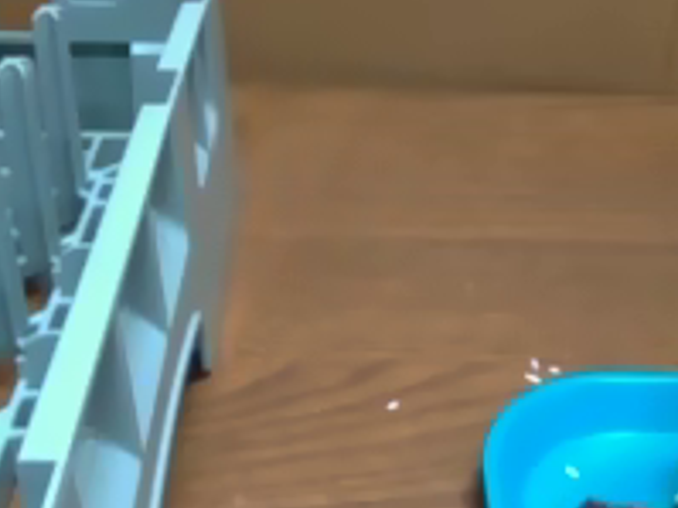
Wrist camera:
Operator: Give the depth of the point at (270,274) relative to the camera. (in cm) Number only.
Robot: 45.3
Operator: How far is the point at (270,274) located from the point at (172,138), in cm? Number only.
Robot: 13.2
Operator: how far away is the point at (100,144) from the camera in this shot
(in cm) Number only.
Robot: 49.7
Operator: I'd like the distance from the camera to the point at (172,138). (in cm) Number only.
Robot: 33.0
Operator: How far does the camera sit from the point at (597,175), in cm? Number only.
Robot: 52.9
Operator: does the point at (124,318) sit closer to the lens than the point at (284,42) does
Answer yes or no.
Robot: yes
Operator: From this vantage point, how far off is the point at (655,148), in cm? Number only.
Robot: 55.5
